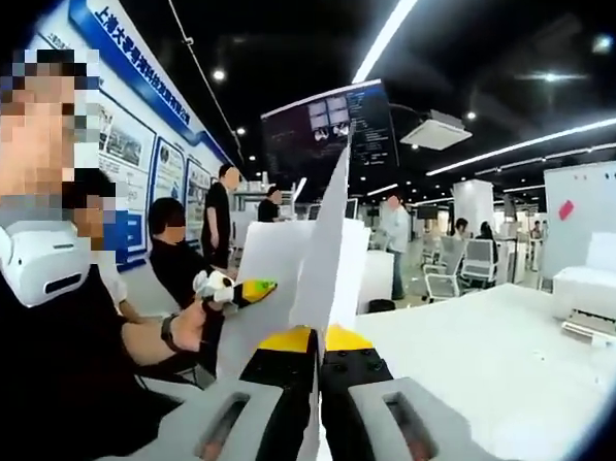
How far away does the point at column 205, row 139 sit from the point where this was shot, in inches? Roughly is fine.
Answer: 112 in
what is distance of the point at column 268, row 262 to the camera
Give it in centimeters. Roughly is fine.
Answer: 31 cm
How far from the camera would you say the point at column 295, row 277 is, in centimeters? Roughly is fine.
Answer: 28 cm
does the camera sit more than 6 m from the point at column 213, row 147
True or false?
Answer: False
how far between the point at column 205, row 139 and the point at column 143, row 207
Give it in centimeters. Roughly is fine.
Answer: 185 cm
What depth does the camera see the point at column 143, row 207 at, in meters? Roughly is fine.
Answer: 1.45 m
